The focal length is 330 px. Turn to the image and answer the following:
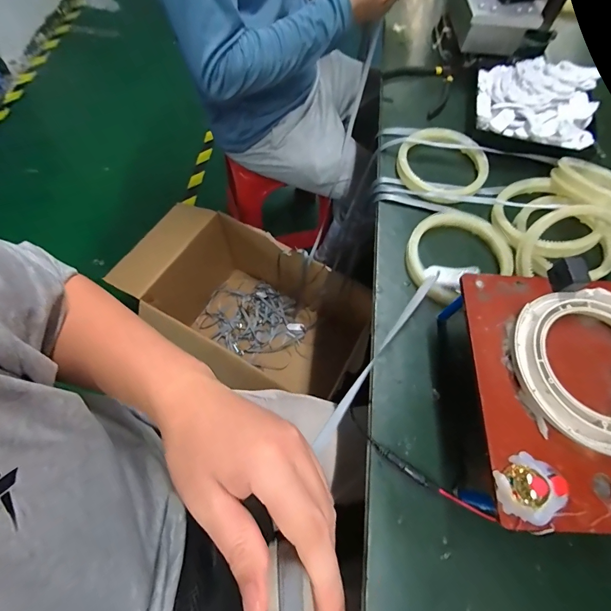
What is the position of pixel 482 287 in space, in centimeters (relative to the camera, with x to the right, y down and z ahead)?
(16.2, -1.6, 29.4)

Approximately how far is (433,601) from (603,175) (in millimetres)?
546

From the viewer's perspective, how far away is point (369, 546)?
28.6 cm

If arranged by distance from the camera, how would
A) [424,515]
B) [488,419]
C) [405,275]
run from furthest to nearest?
1. [405,275]
2. [424,515]
3. [488,419]

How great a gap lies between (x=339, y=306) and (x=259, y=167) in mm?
495

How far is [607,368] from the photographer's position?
0.869ft

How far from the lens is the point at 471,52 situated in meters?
0.54

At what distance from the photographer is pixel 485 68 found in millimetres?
519

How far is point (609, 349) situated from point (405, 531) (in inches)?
9.35

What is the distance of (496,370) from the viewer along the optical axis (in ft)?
0.87

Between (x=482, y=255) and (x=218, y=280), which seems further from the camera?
(x=218, y=280)

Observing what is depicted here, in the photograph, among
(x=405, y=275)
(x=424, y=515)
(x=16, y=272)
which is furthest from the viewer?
(x=405, y=275)

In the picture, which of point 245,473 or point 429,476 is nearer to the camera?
point 245,473

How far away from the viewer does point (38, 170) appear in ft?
4.55

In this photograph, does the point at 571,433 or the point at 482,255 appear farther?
the point at 482,255

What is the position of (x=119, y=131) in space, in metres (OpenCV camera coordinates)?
(-0.837, -0.785, 1.507)

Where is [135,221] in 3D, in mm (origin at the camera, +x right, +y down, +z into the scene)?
(-856, -426, 1685)

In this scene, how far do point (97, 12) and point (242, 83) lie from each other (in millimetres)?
1977

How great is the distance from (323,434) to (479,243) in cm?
32.5

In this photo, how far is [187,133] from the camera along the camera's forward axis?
1.55 meters

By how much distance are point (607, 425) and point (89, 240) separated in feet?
6.29

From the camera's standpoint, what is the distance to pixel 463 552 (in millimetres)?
286

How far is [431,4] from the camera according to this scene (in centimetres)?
83.2
